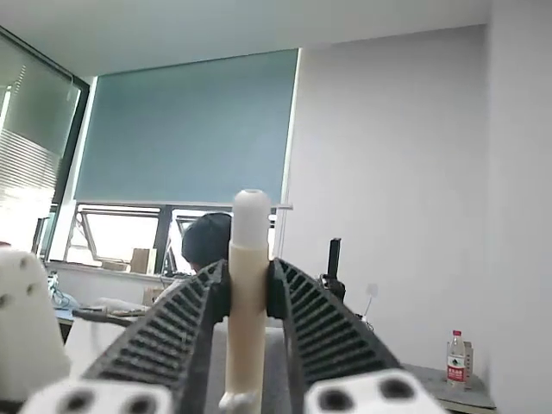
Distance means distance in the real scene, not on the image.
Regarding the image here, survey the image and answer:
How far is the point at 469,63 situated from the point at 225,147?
1481 mm

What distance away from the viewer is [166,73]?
2940mm

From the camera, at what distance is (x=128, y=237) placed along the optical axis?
2.701m

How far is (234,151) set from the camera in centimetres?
249.3

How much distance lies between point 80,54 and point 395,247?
8.563 feet

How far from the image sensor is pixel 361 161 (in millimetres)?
2134

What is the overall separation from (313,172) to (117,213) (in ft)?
4.842

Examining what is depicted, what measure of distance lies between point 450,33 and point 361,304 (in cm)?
153.2

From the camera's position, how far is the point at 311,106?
234.6 cm

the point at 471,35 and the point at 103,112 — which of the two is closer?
the point at 471,35

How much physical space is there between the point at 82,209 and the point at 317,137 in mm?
1869

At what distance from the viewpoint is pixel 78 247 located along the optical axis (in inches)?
111.71

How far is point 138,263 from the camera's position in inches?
100.98

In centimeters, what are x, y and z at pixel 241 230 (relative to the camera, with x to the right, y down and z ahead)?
(-1.5, 0.8, 13.3)

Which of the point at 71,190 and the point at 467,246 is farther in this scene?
the point at 71,190

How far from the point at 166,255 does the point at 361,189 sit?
131.8 cm

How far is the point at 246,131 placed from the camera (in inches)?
98.23

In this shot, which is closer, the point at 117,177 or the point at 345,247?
the point at 345,247

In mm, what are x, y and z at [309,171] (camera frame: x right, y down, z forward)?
(148, -209, 2239)

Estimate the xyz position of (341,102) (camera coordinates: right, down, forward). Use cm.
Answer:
(33.6, -61.5, 227.5)

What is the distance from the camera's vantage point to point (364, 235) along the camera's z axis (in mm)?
2034
